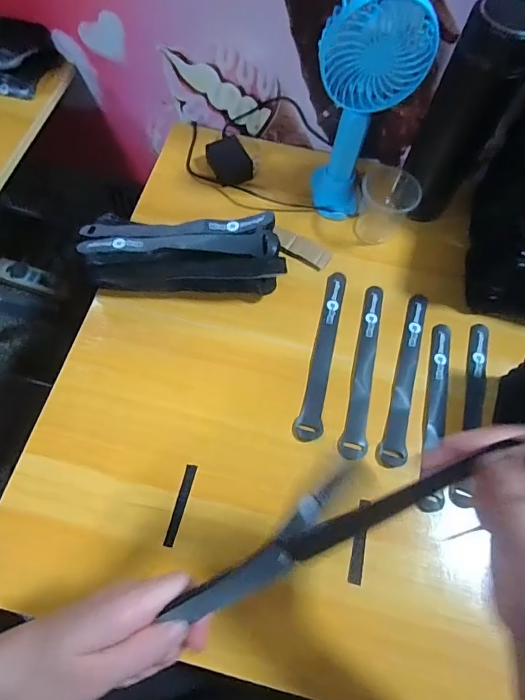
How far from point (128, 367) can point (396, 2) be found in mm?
422

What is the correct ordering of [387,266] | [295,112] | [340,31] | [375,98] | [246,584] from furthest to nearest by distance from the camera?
[295,112]
[387,266]
[375,98]
[340,31]
[246,584]

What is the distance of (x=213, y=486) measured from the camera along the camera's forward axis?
0.40m

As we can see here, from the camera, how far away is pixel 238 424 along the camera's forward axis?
1.413 ft

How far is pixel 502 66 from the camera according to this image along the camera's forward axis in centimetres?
43.8

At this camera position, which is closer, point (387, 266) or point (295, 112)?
point (387, 266)

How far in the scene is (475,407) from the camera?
0.46 m

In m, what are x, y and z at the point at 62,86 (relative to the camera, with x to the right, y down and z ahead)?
(-0.287, -0.375, 0.627)

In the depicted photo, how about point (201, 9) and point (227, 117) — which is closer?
point (201, 9)

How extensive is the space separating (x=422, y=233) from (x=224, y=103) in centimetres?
34.0

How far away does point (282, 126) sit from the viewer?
64.9 centimetres

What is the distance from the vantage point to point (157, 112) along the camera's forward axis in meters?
0.69

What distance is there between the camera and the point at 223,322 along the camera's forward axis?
1.584 feet

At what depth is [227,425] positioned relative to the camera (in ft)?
1.41

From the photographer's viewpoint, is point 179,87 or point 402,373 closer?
point 402,373

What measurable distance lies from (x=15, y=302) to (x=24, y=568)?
0.85m

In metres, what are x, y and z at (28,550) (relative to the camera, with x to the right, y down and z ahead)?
(-0.202, 0.173, 0.362)

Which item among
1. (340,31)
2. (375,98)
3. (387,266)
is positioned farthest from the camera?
(387,266)

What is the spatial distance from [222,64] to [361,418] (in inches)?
19.67

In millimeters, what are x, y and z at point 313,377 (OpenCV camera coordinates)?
(53, 29, 459)

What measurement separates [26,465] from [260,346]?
257 mm

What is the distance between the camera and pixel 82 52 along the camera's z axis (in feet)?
2.12

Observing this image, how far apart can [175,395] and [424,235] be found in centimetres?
36.9
